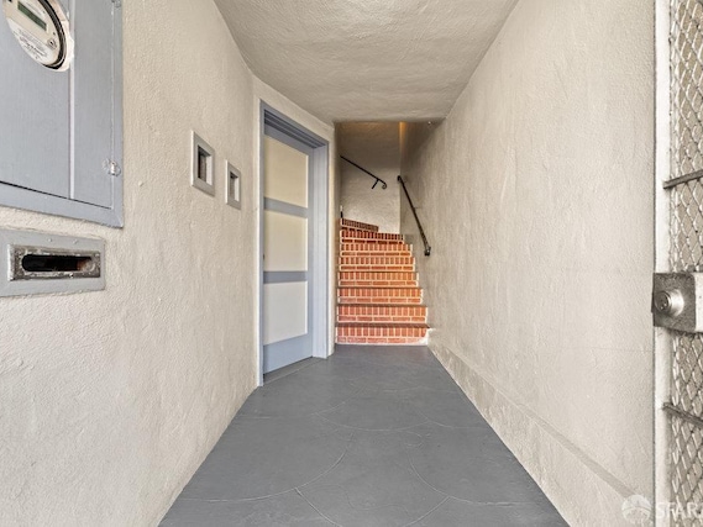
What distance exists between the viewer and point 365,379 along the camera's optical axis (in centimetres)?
264

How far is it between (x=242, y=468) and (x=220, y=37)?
2.10 m

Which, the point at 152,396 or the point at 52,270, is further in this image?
the point at 152,396

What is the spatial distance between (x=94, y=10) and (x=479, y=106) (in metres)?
1.95

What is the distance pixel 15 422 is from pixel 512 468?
5.66ft

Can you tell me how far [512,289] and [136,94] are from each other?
5.65 feet

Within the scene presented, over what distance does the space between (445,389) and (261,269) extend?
1571mm

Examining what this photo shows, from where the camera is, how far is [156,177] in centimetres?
117

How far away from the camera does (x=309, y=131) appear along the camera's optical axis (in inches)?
117

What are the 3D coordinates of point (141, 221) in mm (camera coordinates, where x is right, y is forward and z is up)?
(-673, 1083, 135)

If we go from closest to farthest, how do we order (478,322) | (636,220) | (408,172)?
(636,220)
(478,322)
(408,172)

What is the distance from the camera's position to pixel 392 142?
612cm

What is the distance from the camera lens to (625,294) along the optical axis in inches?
38.7

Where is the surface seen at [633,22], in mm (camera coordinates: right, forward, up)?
(787, 958, 674)

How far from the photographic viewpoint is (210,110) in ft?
5.43

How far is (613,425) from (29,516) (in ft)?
4.87

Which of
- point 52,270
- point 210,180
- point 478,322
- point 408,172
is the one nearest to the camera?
point 52,270

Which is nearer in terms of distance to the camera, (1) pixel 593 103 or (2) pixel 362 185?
(1) pixel 593 103

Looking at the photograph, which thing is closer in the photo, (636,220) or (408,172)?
(636,220)

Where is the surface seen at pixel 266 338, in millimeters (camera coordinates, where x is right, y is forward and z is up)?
(-688, 2736, -607)

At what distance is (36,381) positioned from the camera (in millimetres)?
715

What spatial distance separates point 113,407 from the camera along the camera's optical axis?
36.7 inches

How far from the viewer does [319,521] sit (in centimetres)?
120
